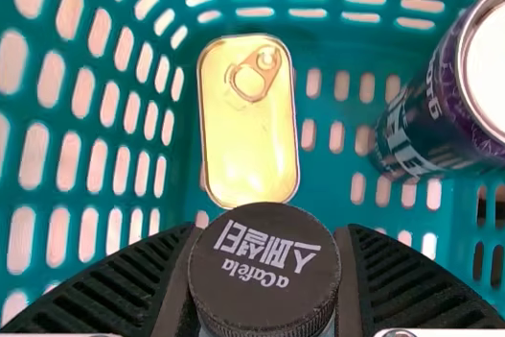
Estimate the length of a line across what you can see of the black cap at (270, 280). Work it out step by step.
Real size ≈ 3.7 cm
Edges: (189, 280), (338, 280)
Size in pixels = 338 - 189 = 149 px
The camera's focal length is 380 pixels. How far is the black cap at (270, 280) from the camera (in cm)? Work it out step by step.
Distance from the camera = focal length × real size / size in pixels = 380 × 3.7 / 149 = 9.4 cm
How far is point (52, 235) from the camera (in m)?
0.16
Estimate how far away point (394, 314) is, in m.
0.08
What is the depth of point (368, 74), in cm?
26.4
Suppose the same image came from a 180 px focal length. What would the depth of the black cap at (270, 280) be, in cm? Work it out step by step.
Distance from the camera = focal length × real size / size in pixels = 180 × 3.7 / 149 = 4.5 cm
